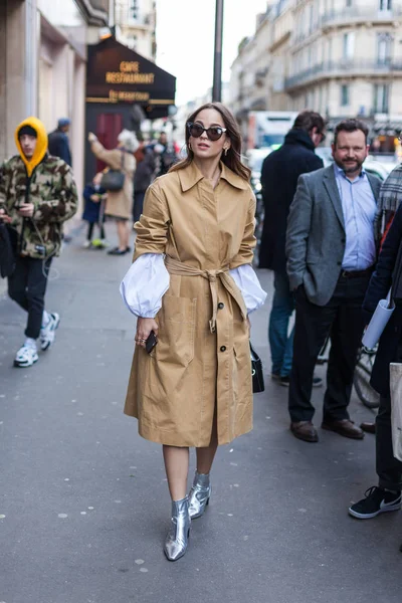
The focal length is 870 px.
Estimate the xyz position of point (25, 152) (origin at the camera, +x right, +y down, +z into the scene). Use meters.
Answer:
(-1.36, -1.16, 6.73)

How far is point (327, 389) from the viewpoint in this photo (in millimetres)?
5852

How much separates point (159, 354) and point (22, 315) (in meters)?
5.24

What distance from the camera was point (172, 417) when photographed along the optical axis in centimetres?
375

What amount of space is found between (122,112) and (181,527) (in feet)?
62.6

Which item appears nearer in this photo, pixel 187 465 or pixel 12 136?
pixel 187 465

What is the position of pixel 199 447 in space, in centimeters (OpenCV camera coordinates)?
(-1, 68, 402)

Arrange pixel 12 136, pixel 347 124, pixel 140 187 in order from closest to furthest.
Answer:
1. pixel 347 124
2. pixel 12 136
3. pixel 140 187

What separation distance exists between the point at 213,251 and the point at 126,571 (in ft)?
4.59

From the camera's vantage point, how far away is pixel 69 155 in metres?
12.9

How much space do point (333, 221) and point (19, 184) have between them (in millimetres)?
2680

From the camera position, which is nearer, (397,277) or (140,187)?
(397,277)

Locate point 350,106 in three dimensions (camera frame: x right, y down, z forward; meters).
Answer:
(12.62, -16.53, 73.44)

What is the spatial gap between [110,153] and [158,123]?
193 feet

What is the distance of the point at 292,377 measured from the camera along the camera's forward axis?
571 cm

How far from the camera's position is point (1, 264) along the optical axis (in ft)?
21.4

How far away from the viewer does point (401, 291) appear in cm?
404

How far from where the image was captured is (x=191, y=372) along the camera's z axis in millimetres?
3793

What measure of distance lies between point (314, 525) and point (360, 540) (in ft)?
0.80

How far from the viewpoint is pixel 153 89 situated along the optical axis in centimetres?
2150

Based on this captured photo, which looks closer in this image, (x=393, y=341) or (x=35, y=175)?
(x=393, y=341)

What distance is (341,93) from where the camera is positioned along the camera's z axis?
74.3 meters

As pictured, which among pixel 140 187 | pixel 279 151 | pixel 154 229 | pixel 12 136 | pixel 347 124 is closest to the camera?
pixel 154 229
